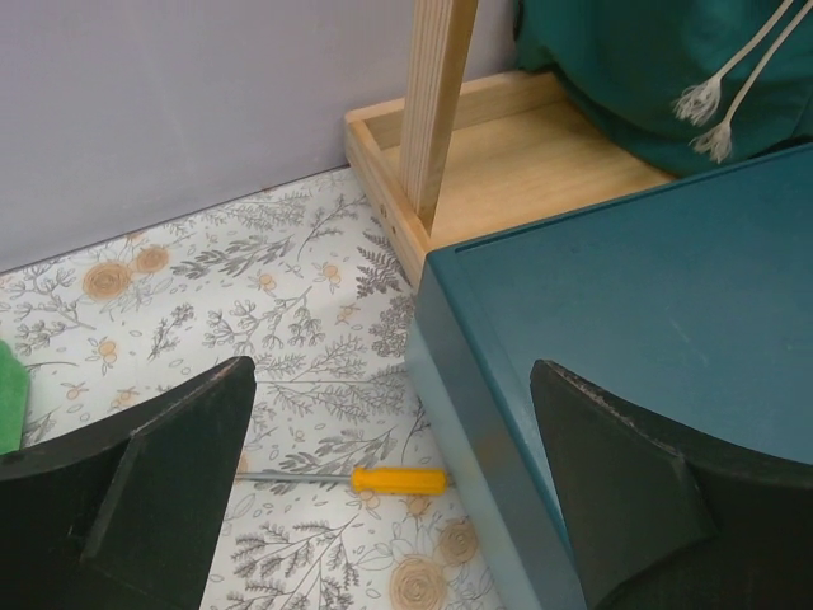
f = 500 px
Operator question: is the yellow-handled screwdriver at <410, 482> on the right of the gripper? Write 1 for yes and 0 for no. 1
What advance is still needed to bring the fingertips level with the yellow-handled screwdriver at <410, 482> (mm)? I'd say 51 millimetres.
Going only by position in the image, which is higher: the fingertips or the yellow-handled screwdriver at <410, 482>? The fingertips are higher in the image.
